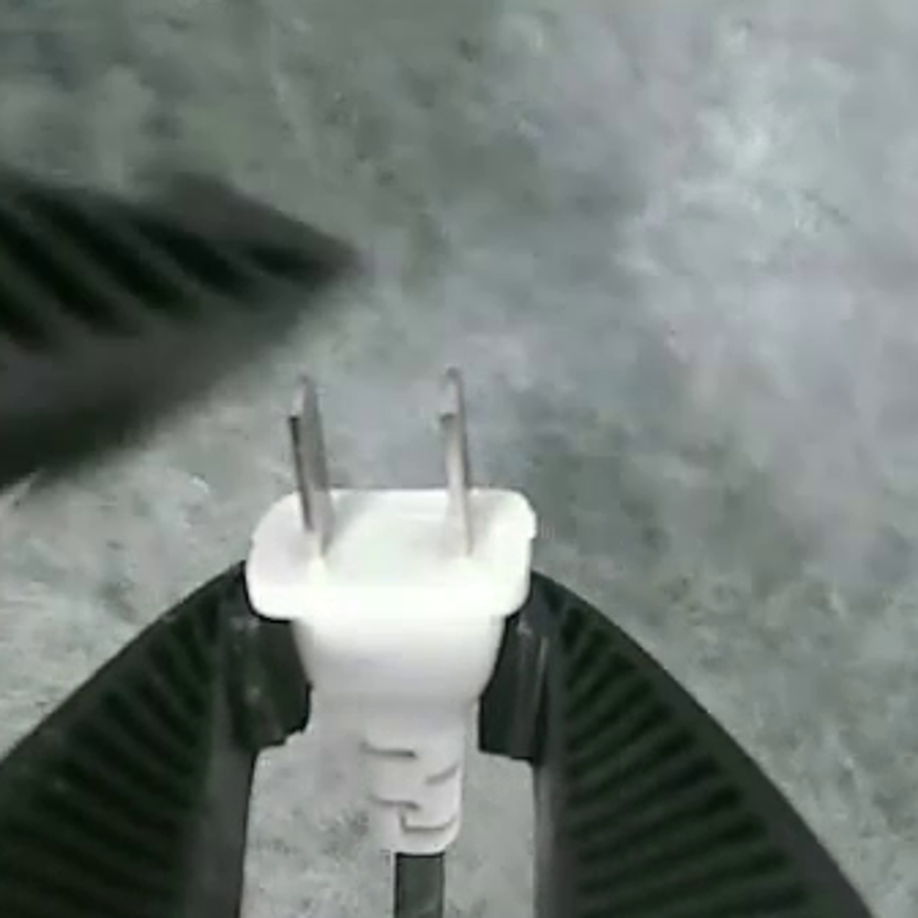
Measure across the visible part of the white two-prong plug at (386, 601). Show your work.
Real size ≈ 2.5 cm
Edge pixels: (249, 562), (501, 634)
Apparent size = √((501 - 249)² + (634 - 562)²) = 262 px
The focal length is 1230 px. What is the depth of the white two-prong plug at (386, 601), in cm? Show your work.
Distance = focal length · real size / apparent size = 1230 · 2.5 / 262 = 11.7 cm
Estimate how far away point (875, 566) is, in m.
0.19
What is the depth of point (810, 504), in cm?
18.5
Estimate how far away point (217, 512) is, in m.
0.18
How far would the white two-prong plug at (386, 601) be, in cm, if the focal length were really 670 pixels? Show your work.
Distance = focal length · real size / apparent size = 670 · 2.5 / 262 = 6.4 cm
